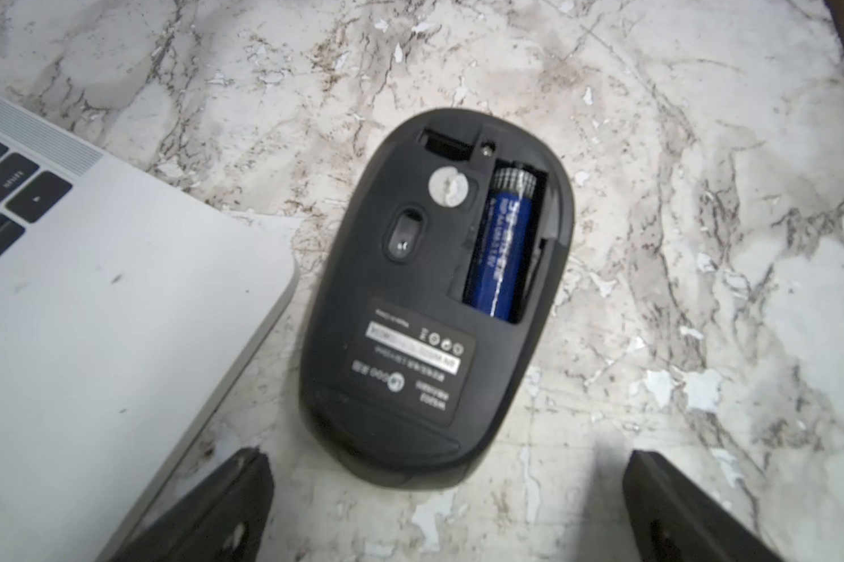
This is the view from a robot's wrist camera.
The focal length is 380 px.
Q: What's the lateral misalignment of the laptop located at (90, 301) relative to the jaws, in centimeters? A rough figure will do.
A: My estimate is 11 cm to the left.
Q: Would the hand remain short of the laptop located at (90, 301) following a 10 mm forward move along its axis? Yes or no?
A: yes
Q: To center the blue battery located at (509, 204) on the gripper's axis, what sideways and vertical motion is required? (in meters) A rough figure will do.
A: Shift 0.02 m to the right and 0.05 m up.
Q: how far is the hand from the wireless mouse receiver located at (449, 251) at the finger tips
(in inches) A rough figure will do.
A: Estimated at 2 in.
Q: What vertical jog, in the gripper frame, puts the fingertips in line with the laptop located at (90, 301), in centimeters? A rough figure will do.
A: For the arm to point straight at the laptop located at (90, 301), its up/down shift in the gripper's frame is 2 cm up.
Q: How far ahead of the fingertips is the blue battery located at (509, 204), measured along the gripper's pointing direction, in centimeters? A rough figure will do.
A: Around 4 cm to go.
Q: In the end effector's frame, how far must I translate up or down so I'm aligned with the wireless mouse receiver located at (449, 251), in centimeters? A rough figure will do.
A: Move 4 cm up.
